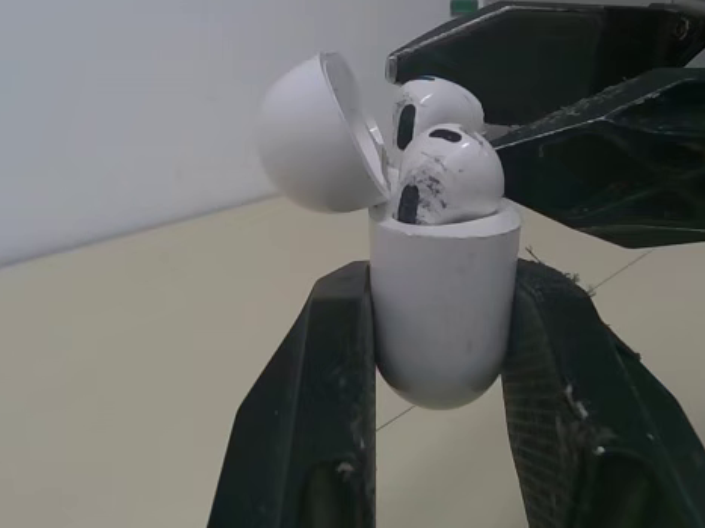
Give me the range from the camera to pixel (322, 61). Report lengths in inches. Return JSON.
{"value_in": 3.1}

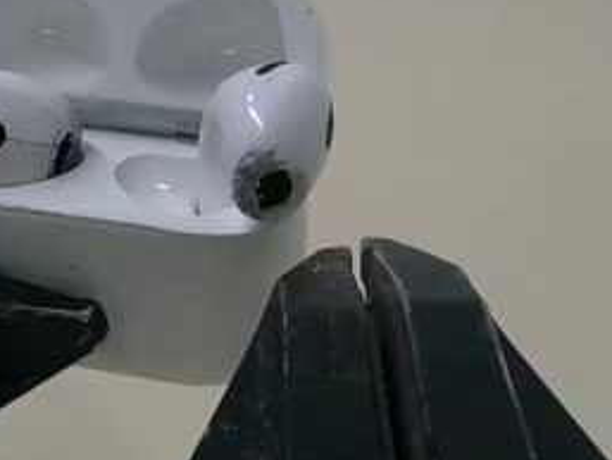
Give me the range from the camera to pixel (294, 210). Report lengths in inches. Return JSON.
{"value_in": 4.7}

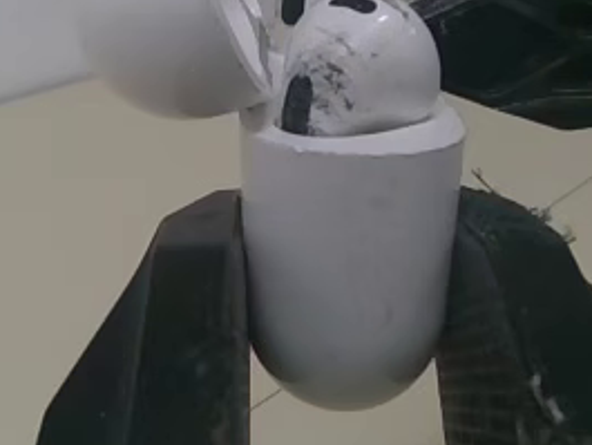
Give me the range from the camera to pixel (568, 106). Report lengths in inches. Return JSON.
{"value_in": 4.3}

